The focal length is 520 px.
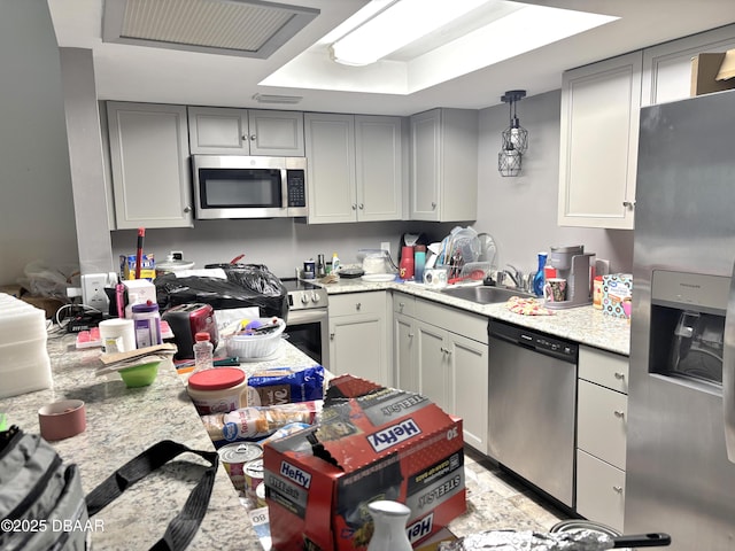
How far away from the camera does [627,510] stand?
194 cm

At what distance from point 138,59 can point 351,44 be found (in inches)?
39.4

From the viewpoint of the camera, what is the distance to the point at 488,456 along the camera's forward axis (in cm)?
286

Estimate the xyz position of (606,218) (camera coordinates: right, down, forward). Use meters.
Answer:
(1.15, -0.27, 2.48)

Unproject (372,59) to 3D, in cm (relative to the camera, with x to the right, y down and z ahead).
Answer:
(3, -111, 264)

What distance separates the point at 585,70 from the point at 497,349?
1.44 meters

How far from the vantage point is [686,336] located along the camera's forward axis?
5.62 feet

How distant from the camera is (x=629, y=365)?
6.18ft

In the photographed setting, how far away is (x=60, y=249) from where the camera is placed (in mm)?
3230

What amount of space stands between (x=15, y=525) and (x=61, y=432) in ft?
1.81

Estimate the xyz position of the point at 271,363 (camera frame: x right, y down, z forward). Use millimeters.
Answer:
(-334, 306, 1795)

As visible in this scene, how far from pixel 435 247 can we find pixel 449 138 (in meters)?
0.77

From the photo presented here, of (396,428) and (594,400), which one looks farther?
(594,400)

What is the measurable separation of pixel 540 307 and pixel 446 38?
58.3 inches

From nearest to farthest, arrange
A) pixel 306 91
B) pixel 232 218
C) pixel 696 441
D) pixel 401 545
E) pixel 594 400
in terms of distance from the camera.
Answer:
pixel 401 545 < pixel 696 441 < pixel 594 400 < pixel 306 91 < pixel 232 218

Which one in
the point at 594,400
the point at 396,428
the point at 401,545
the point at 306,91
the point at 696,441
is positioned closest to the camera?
the point at 401,545

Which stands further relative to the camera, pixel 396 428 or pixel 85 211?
pixel 85 211

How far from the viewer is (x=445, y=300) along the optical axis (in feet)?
10.0

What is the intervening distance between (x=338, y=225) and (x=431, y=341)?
1315mm

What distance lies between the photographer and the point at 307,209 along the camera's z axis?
3.64 metres

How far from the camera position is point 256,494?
100 cm

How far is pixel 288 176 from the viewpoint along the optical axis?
3.53 meters

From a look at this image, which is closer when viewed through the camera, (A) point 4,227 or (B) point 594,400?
(B) point 594,400
